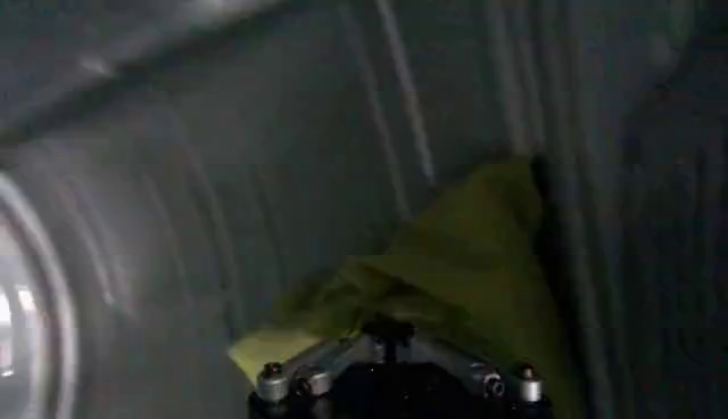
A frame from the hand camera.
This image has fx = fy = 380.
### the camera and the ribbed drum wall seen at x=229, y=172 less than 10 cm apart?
no

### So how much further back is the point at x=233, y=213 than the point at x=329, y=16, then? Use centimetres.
2.8 cm

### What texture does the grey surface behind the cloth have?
It is smooth with long raised ridges running along it.

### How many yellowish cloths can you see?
I can see one yellowish cloth.

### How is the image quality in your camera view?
Dark and blurry.

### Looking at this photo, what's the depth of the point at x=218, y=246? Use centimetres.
18.4 cm

